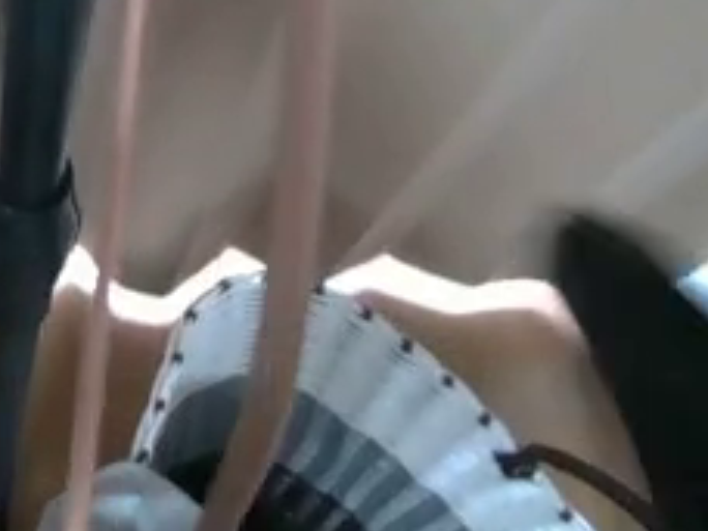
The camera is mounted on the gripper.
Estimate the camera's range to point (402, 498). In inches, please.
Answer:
33.2
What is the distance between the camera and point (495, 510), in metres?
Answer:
0.743
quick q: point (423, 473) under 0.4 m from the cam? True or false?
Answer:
False.
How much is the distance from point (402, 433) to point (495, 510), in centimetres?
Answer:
8.4
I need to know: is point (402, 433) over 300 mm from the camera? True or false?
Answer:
True.
